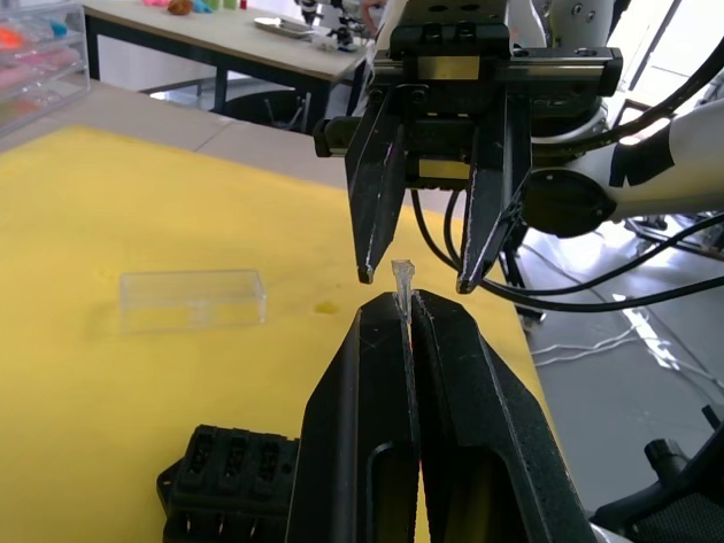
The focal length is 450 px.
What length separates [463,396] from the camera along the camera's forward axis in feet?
0.209

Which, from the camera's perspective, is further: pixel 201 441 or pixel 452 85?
pixel 201 441

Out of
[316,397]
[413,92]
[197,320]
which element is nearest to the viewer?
[316,397]

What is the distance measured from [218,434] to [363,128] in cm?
14.8

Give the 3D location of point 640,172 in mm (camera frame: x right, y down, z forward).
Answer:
(175, -62, 281)

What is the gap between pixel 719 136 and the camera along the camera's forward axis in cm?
25.9

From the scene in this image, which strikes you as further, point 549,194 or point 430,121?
point 549,194

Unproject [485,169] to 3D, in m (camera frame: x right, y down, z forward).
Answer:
(0.034, -0.028, 0.123)

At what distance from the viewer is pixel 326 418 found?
0.063 m

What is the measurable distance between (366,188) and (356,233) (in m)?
0.015

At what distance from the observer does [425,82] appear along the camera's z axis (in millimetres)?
149

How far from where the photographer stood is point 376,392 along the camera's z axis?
64 millimetres

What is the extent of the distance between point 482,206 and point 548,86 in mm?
57

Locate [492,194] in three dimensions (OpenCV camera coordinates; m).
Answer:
(0.034, -0.020, 0.117)

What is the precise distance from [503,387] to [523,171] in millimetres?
74

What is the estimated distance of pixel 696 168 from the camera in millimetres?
267

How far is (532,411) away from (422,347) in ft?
0.066

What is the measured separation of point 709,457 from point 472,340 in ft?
2.113

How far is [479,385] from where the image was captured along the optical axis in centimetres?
6.6

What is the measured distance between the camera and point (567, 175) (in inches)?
11.44

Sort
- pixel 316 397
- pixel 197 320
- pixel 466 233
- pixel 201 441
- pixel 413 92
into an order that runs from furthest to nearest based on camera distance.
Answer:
pixel 197 320
pixel 201 441
pixel 413 92
pixel 466 233
pixel 316 397

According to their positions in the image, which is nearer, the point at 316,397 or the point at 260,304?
the point at 316,397

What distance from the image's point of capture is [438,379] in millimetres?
67
